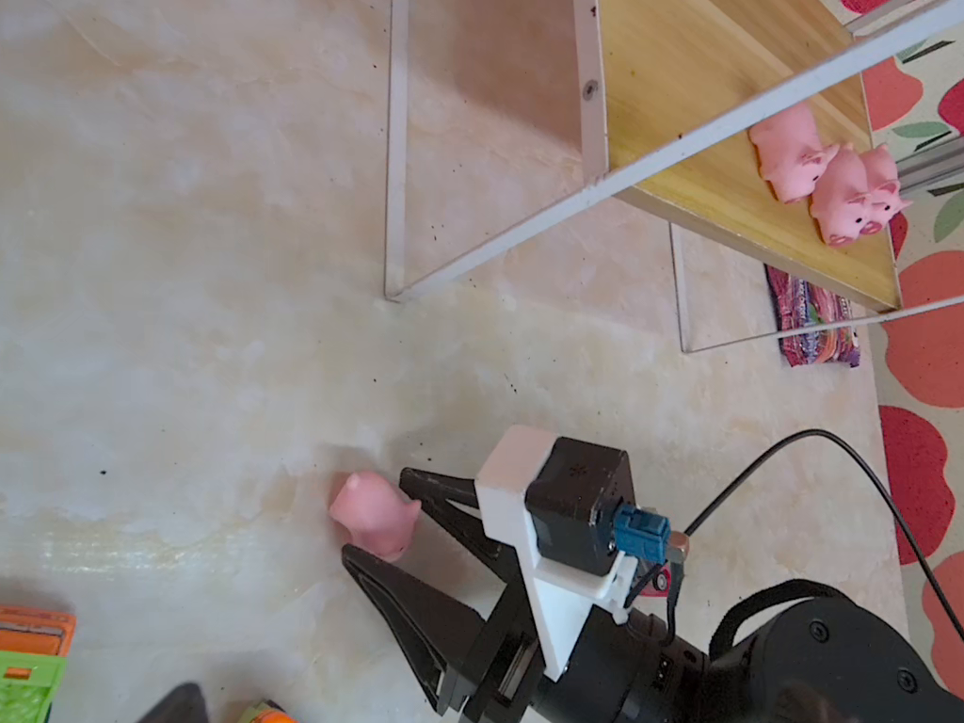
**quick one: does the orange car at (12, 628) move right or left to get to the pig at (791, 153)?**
Right.

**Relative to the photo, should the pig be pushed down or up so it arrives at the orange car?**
Down.

